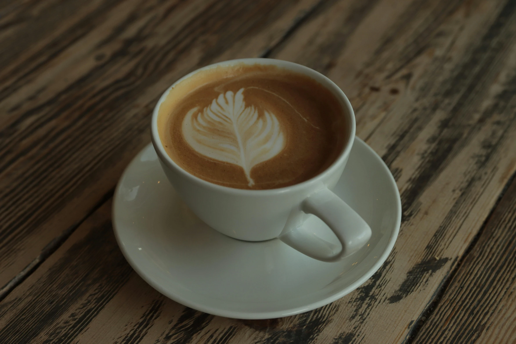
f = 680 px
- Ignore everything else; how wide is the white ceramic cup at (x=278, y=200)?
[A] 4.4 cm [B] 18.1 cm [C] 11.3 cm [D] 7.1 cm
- C
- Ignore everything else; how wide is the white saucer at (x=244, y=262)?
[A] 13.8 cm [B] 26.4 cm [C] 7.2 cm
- A
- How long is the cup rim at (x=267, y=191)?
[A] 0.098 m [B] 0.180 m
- A
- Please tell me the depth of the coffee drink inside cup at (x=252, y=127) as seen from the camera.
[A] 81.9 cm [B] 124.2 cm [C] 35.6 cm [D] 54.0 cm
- C
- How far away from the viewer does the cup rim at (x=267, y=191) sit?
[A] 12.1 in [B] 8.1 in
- A
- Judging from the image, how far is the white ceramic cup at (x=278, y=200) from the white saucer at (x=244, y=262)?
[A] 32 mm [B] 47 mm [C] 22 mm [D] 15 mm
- B
